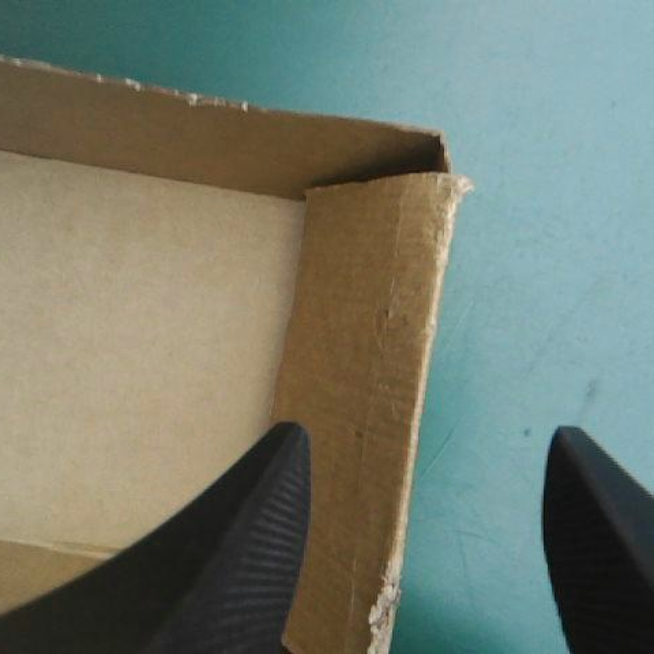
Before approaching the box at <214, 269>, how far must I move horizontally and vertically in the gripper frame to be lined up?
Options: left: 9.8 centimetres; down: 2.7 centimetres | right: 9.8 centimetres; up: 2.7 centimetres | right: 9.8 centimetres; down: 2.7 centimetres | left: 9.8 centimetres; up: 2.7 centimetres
left: 9.8 centimetres; down: 2.7 centimetres
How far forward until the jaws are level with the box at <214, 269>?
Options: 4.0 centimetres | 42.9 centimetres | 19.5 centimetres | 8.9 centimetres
19.5 centimetres
